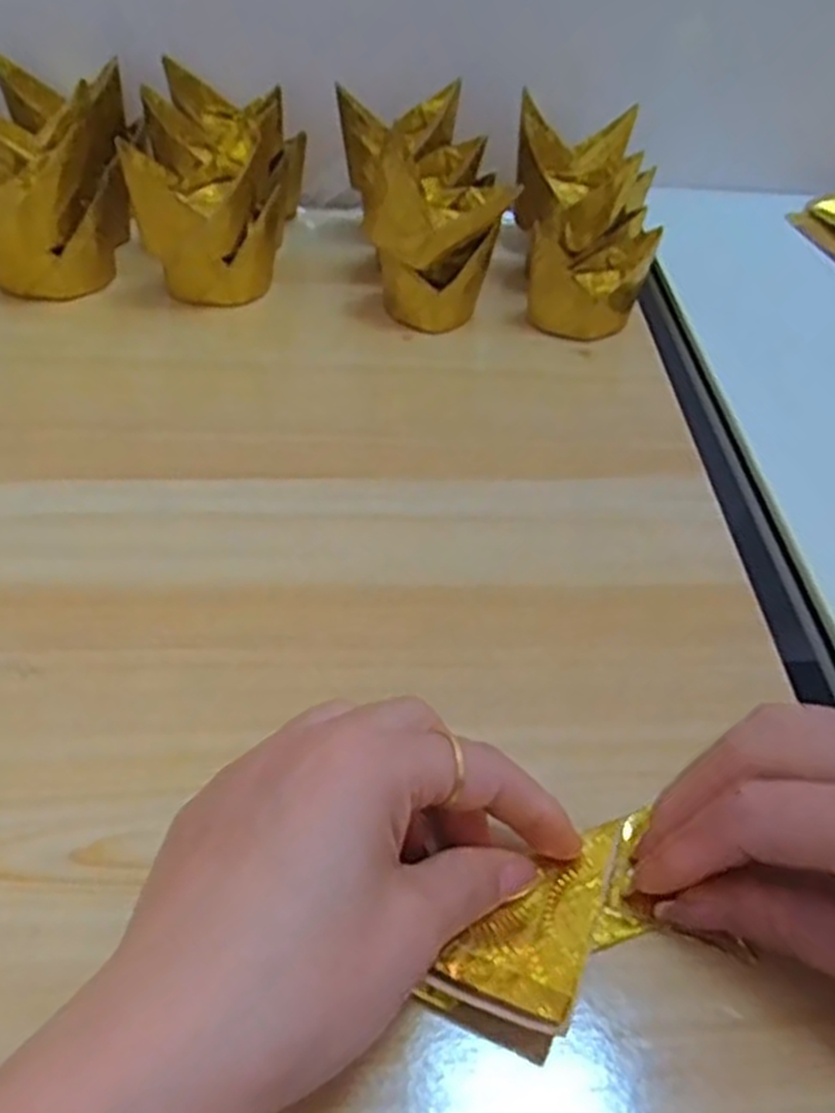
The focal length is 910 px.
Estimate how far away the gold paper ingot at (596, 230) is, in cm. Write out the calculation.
Opposite edges: (619, 114), (605, 338)
True size ≈ 10.5 cm
Size in the image = √((619 − 605)² + (338 − 114)²) = 224 px
Distance from the camera = focal length × true size / size in the image = 910 × 10.5 / 224 = 42.7 cm
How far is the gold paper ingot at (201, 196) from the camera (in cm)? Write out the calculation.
Opposite edges: (177, 63), (177, 300)
True size ≈ 10.9 cm
Size in the image = 300 − 63 = 237 px
Distance from the camera = focal length × true size / size in the image = 910 × 10.9 / 237 = 41.9 cm
